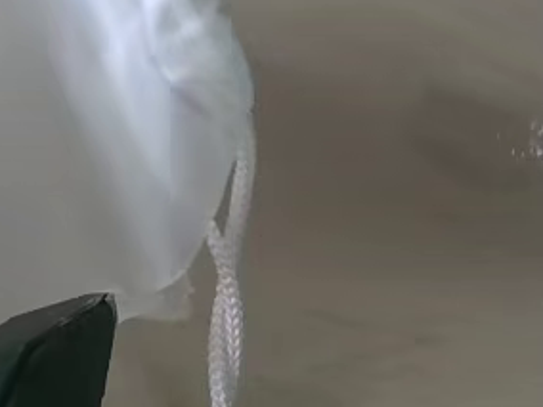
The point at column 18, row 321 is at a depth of 0.09m.
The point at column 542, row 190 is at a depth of 0.22m.
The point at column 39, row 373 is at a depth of 0.07m.
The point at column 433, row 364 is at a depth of 0.16m.
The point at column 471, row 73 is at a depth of 0.26m.
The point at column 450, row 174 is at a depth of 0.22m.
